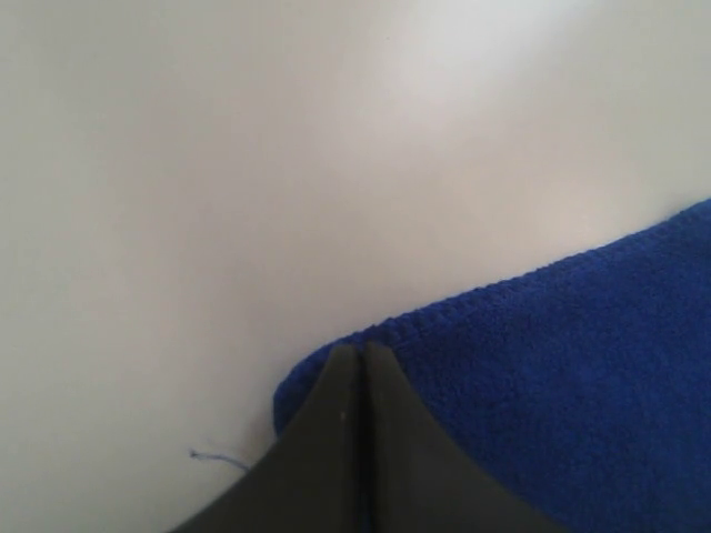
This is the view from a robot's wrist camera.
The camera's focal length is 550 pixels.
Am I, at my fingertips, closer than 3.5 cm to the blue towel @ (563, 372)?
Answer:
No.
